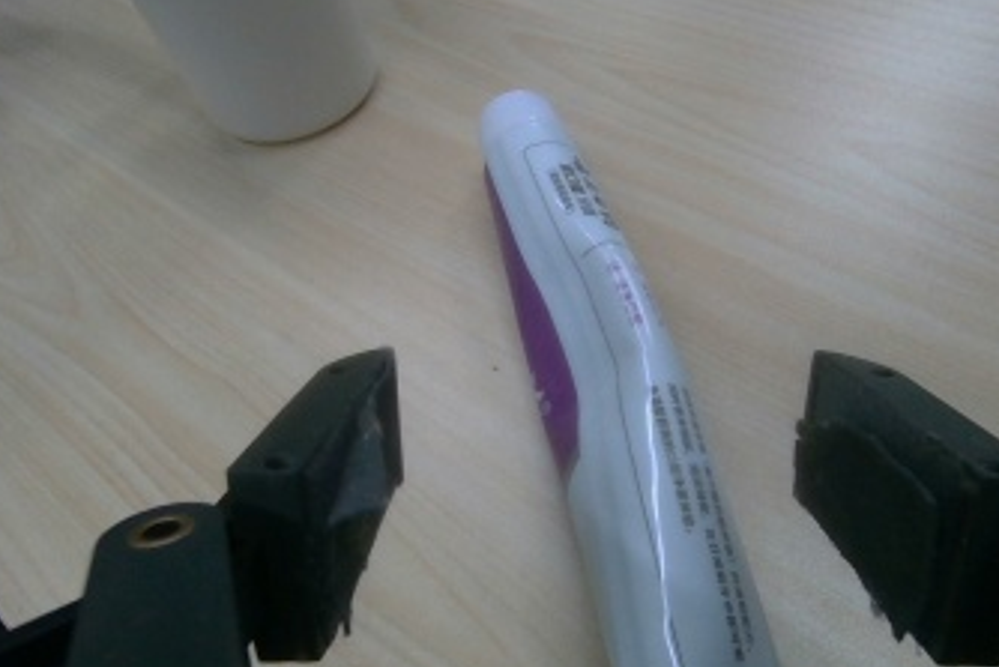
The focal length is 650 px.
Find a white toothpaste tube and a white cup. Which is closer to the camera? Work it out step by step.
White toothpaste tube: at (659, 533), depth ≈ 11.7 cm
White cup: at (264, 46), depth ≈ 21.8 cm
Compare the depths: 11.7 < 21.8
Closer to the camera: white toothpaste tube
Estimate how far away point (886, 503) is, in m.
0.075
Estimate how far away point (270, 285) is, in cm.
20.7
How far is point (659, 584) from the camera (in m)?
0.112
